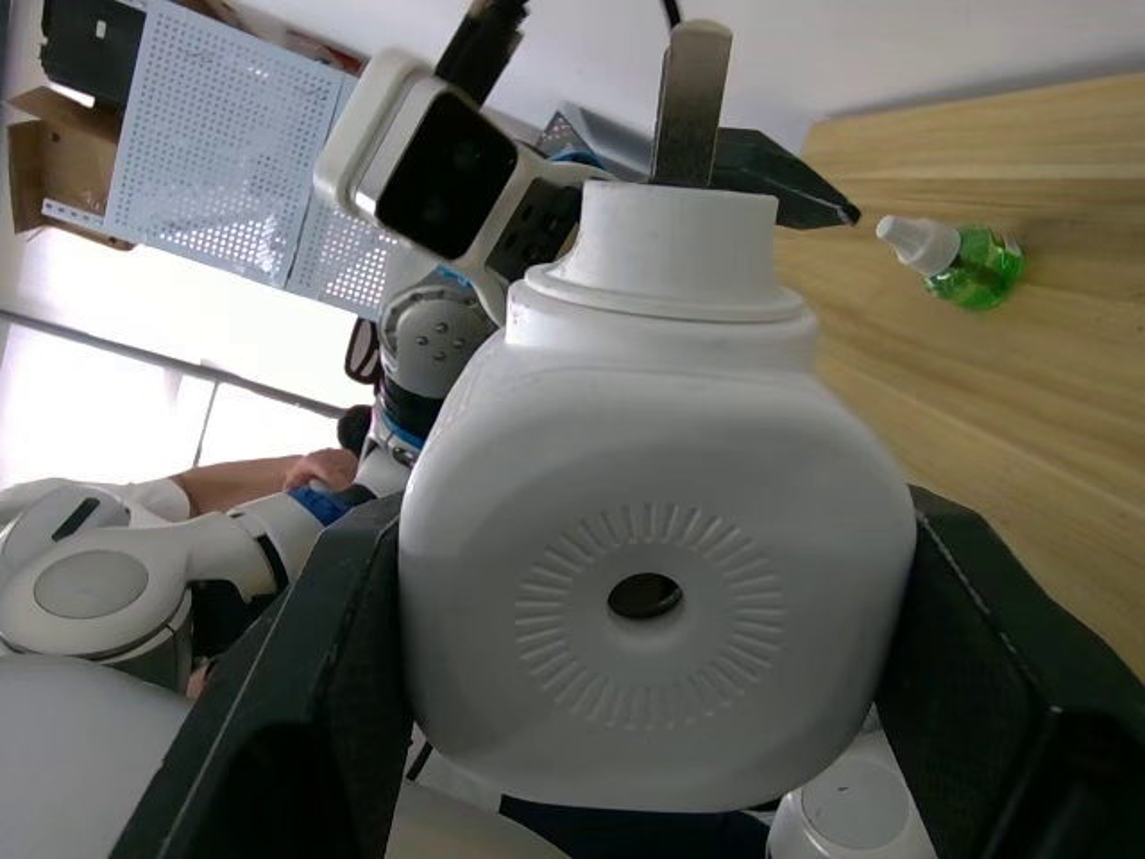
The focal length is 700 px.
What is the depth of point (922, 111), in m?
0.50
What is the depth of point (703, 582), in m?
0.07
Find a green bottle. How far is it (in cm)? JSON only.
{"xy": [972, 267], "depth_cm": 38.4}
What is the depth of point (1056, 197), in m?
0.37
